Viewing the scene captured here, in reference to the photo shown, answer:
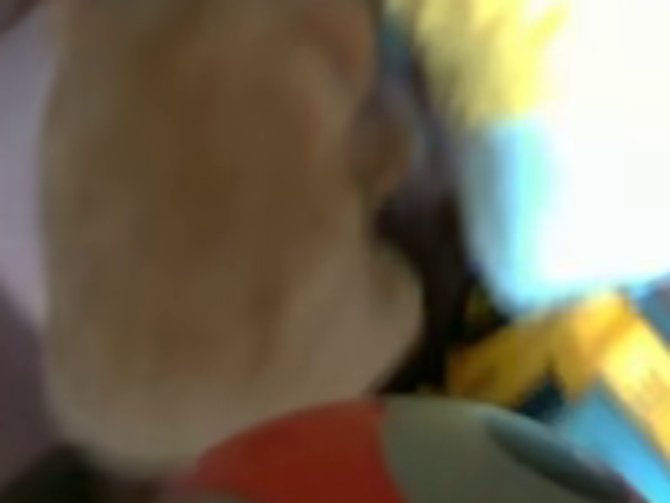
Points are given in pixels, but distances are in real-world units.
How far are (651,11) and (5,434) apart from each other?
0.554ft

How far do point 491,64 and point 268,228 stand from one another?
2.07 inches

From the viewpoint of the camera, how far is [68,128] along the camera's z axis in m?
0.205

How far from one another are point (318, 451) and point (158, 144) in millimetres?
126

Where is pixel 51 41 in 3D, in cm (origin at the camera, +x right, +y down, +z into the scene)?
(-7.0, -5.2, 26.9)

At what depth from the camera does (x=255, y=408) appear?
0.221 meters

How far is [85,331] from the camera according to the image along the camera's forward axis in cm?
21.4

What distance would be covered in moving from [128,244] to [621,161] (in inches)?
3.76

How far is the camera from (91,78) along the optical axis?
0.664ft

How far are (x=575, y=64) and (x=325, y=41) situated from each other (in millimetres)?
47

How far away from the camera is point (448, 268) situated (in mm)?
248

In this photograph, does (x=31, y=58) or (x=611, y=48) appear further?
(x=31, y=58)

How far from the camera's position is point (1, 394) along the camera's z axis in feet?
0.865

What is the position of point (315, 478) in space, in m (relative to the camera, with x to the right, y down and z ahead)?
(-0.001, 0.017, 0.084)

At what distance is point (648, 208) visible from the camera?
21.0 centimetres

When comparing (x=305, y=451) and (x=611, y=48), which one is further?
(x=611, y=48)

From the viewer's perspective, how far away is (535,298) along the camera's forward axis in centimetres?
22.1

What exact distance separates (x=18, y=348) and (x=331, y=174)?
0.368 ft

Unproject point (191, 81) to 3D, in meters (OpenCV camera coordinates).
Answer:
(-0.026, -0.032, 0.201)

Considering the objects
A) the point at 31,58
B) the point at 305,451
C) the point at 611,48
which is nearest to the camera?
the point at 305,451

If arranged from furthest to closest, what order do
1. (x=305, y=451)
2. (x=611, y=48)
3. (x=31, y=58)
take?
(x=31, y=58)
(x=611, y=48)
(x=305, y=451)

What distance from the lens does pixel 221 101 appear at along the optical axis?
0.202 m
